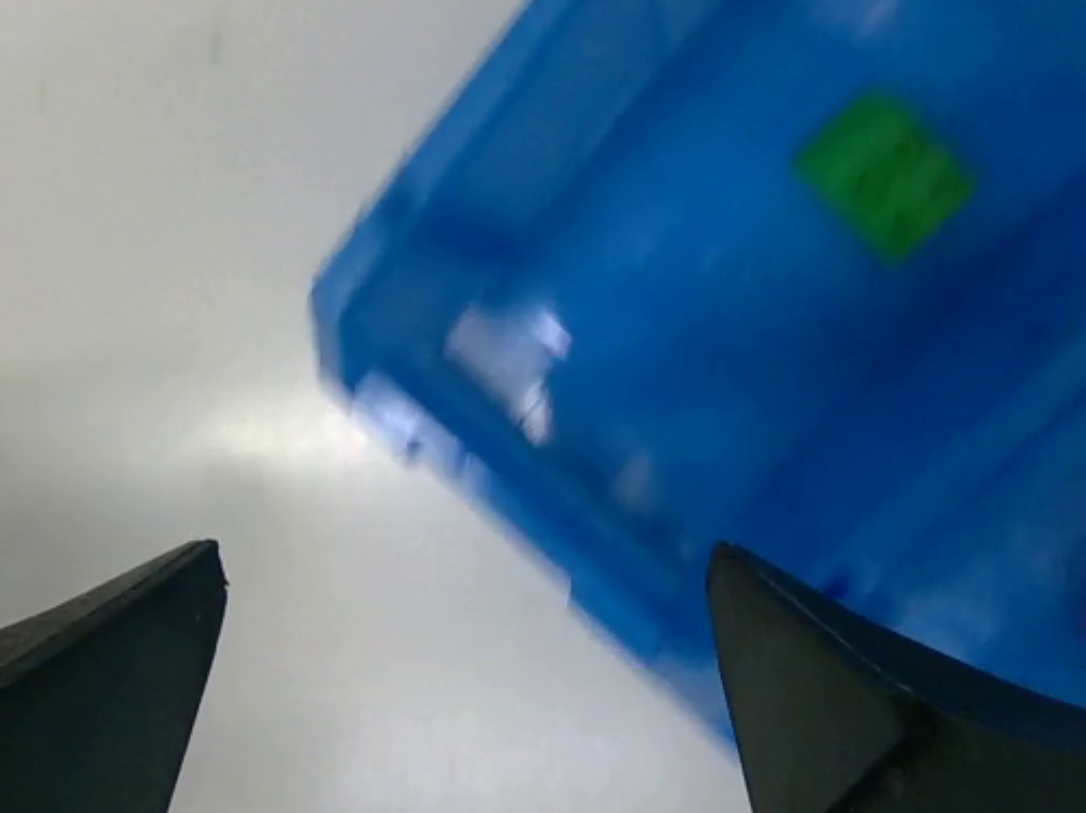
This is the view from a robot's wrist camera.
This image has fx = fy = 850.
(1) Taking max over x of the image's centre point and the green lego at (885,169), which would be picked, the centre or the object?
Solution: The object
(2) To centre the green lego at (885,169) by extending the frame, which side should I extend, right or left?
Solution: Right
